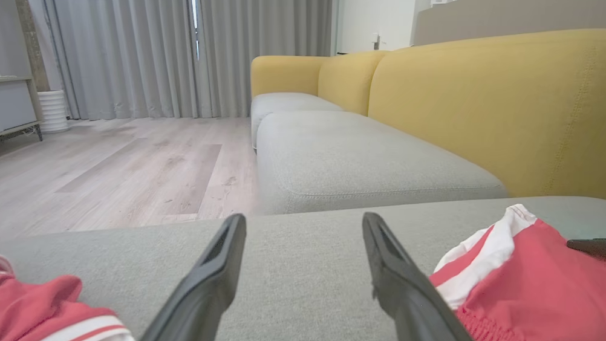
In camera coordinates, the spot at (271,338) has a depth of 0.2 meters.
The depth of the spot at (247,23) is 3.4 meters.
The spot at (175,130) has a depth from the camera of 2.8 meters.
